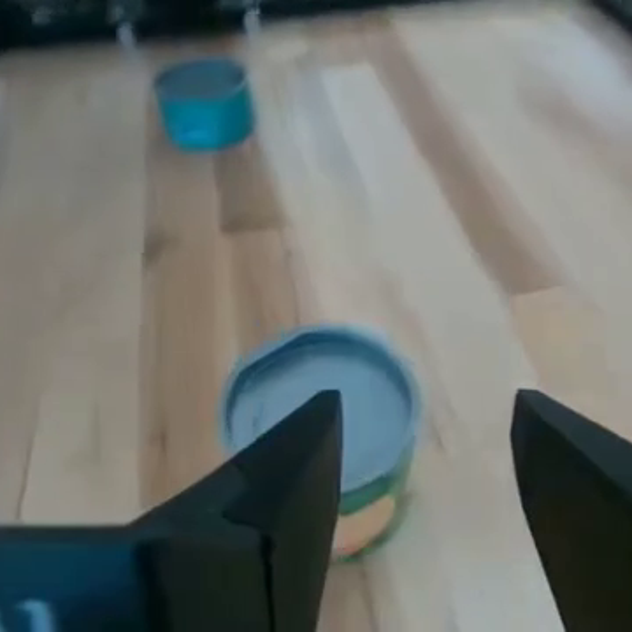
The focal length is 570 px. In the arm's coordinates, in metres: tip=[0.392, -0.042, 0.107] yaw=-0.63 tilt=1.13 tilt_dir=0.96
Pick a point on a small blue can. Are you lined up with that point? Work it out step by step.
Small blue can: pixel (202, 95)
Going straight down, the gripper lands at: (410, 617)
Gap right in the image ≈ -0.124 m
Gap up in the image ≈ 0.303 m
Image right, in the arm's axes = (cos(yaw), sin(yaw)) = (cos(-0.63), sin(-0.63)) = (0.808, -0.589)
Image up, in the arm's axes = (-sin(yaw), cos(yaw)) = (0.589, 0.808)
Move = gap right · image right + gap up · image up = -0.124 · (0.808, -0.589) + 0.303 · (0.589, 0.808) = (0.078, 0.318) m
New position = tip + move = (0.392, -0.042) + (0.078, 0.318) = (0.470, 0.276) m
Distance to move = √(0.078² + 0.318²) = 0.327 m
Lined up (within 0.02 m)? 0.327 ≥ 0.02, so no
